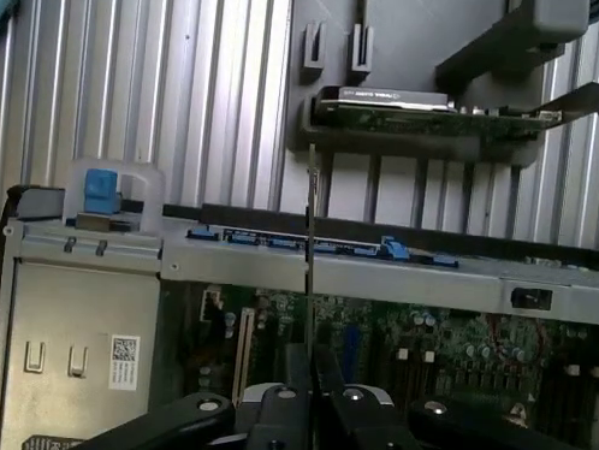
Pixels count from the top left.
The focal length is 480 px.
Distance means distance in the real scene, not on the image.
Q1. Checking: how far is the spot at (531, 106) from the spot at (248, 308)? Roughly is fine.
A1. approx 280 millimetres

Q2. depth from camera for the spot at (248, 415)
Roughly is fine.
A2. 104 millimetres, roughly.

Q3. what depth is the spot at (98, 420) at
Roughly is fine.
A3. About 212 millimetres.

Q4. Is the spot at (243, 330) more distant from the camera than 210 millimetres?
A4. yep

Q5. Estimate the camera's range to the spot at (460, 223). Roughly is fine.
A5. Looks like 402 millimetres.

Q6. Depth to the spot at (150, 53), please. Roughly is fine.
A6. That's 366 millimetres.

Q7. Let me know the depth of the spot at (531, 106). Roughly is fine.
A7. Approximately 394 millimetres.

